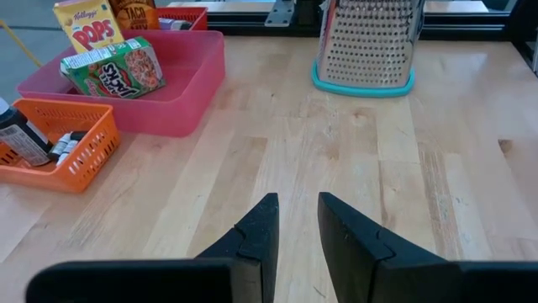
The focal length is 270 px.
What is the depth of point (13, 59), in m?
2.411
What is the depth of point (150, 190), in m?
0.323
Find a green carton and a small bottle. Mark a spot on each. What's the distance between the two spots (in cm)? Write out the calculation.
Green carton: pixel (116, 71), depth ≈ 39.9 cm
Small bottle: pixel (21, 135), depth ≈ 32.3 cm
Gap across the image ≈ 12.3 cm
Depth gap = 39.9 - 32.3 = 7.6 cm
Total distance = sqrt(gap across the image^2 + depth gap^2) = sqrt(12.3^2 + 7.6^2) = 14.5 cm
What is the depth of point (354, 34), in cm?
36.7
